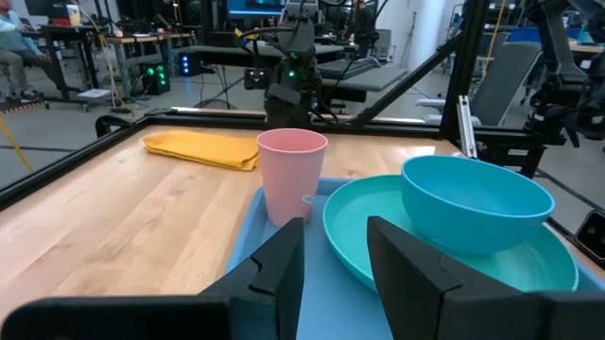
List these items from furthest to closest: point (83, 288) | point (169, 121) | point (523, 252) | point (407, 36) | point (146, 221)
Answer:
point (407, 36)
point (169, 121)
point (146, 221)
point (523, 252)
point (83, 288)

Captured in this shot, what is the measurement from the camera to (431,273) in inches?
2.57

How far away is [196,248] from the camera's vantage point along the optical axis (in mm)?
350

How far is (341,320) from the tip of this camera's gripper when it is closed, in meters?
0.197

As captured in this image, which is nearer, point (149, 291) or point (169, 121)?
point (149, 291)

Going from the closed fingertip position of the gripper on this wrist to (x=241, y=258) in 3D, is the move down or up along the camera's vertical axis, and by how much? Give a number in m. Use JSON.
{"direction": "down", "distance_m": 0.068}

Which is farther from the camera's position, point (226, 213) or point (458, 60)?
point (458, 60)

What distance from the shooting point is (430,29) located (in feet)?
13.415

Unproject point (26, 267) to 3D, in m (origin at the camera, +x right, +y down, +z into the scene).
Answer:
(-0.284, 0.097, 0.309)

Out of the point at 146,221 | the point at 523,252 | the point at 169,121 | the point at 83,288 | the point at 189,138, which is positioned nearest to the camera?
the point at 83,288

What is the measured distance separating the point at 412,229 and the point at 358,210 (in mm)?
72

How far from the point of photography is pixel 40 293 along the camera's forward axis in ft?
0.925

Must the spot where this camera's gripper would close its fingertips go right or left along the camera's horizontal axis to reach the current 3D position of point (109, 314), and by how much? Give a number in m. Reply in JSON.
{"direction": "left", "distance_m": 0.033}

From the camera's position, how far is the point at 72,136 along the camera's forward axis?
9.917 ft

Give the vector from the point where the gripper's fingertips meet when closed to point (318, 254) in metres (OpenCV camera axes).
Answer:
(0.005, 0.074, 0.239)

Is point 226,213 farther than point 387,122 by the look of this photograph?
No

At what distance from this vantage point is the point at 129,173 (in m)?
0.514

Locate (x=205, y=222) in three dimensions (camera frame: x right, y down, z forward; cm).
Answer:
(-12.9, 6.4, 39.7)

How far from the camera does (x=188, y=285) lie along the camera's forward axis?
30.0 centimetres

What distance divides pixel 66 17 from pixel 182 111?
165.16 inches

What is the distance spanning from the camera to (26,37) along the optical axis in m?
3.629

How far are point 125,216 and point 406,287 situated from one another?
1.372 ft

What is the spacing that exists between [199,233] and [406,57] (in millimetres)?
4540

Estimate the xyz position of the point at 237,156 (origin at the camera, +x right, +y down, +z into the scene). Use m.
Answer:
(-0.126, -0.031, 0.572)

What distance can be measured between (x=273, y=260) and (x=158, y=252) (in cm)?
31.9

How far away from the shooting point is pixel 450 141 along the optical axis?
0.797 meters

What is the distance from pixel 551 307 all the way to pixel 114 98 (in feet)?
15.419
